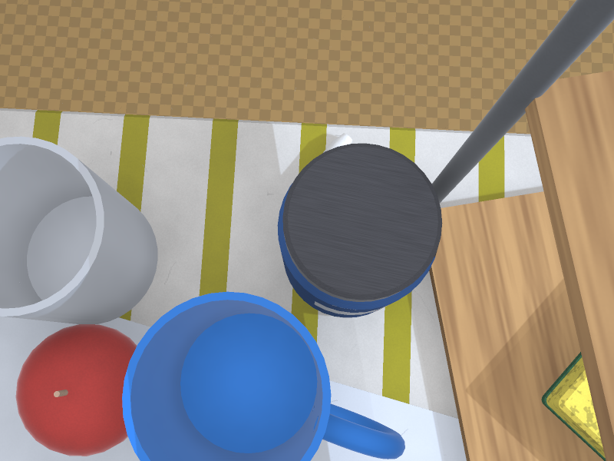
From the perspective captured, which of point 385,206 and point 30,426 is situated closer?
point 385,206

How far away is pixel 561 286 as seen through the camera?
34.6 cm

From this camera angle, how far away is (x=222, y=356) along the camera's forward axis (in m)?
0.344

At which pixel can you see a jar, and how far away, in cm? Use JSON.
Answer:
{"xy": [358, 230], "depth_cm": 25.7}

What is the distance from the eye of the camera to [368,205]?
0.850 feet

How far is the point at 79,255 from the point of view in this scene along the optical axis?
0.352 meters

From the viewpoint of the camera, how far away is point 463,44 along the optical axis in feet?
4.522

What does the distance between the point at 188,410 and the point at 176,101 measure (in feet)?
3.588

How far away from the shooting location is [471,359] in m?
0.340

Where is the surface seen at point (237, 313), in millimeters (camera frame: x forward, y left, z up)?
(337, 35, -41)

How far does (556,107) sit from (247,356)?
214 millimetres

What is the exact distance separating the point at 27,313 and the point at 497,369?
0.223m

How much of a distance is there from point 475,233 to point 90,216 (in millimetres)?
203

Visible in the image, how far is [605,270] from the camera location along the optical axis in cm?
17.3

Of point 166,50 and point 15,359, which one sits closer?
point 15,359

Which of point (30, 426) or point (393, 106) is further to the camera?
point (393, 106)

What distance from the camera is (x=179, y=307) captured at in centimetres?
24.8

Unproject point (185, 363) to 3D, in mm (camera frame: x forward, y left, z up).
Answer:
(343, 62, -68)
